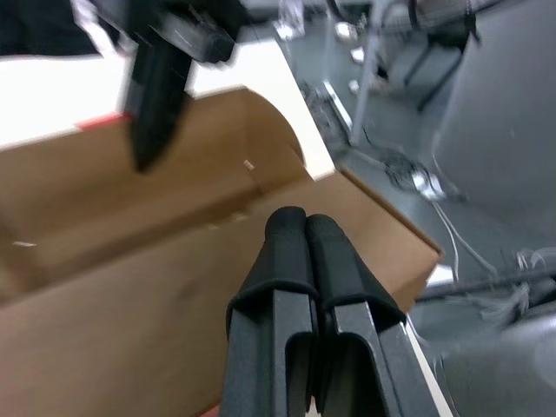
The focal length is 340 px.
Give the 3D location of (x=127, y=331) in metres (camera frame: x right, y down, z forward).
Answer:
(-0.049, 0.039, 0.110)

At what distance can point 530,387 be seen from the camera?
263 millimetres

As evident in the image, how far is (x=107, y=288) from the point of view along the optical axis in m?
0.128

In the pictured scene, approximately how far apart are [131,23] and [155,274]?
0.109 m

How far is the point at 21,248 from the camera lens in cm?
19.1

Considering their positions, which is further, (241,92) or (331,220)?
(241,92)

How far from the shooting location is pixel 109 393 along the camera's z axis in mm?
101

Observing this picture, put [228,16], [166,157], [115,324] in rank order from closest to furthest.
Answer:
[115,324]
[228,16]
[166,157]

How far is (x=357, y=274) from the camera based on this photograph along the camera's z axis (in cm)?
6.9

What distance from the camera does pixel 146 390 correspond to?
97 millimetres

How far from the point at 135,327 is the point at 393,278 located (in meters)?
0.092

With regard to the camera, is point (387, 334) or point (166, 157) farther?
point (166, 157)

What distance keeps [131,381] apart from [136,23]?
141mm

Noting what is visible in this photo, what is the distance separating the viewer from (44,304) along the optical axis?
0.424ft

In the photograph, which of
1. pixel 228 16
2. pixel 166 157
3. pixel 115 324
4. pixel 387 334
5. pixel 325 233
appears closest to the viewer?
pixel 387 334

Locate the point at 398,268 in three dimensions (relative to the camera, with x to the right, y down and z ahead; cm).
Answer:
(4.7, 2.3, 13.4)

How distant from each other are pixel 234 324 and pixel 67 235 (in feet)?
0.576

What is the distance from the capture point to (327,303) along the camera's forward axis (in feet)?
0.211

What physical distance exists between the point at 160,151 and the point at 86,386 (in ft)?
0.411

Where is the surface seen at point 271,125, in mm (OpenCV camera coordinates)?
(-4, -59, 238)

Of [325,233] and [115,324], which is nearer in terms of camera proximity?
[325,233]

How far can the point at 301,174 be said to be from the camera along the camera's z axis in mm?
245

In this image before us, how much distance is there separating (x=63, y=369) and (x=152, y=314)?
0.108ft
